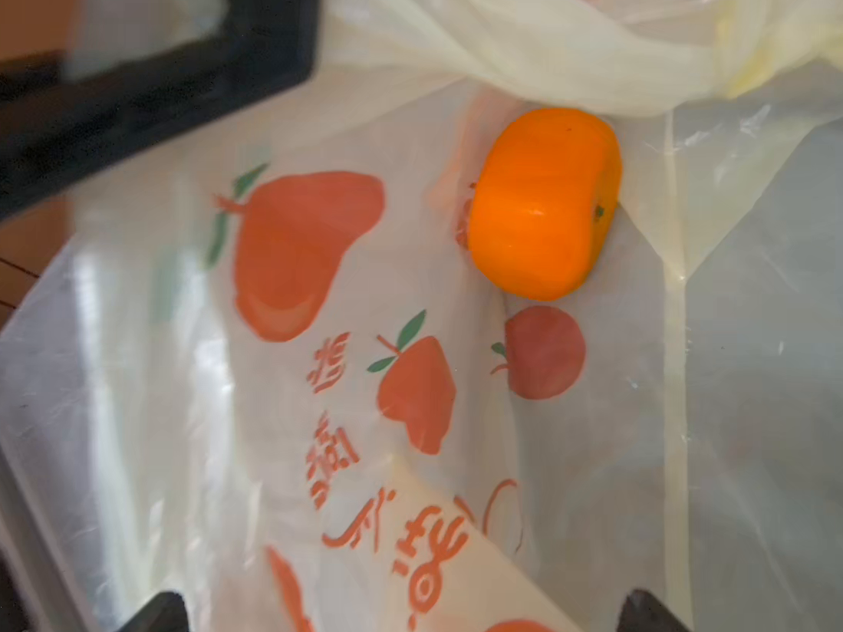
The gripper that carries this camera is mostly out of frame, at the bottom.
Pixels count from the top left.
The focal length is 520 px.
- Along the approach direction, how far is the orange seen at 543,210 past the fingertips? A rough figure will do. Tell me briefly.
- 15 centimeters.
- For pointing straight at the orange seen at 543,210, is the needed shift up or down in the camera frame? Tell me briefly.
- In the picture, up.
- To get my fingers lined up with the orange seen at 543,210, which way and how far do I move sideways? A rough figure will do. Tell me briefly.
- Just about 6 centimeters right.
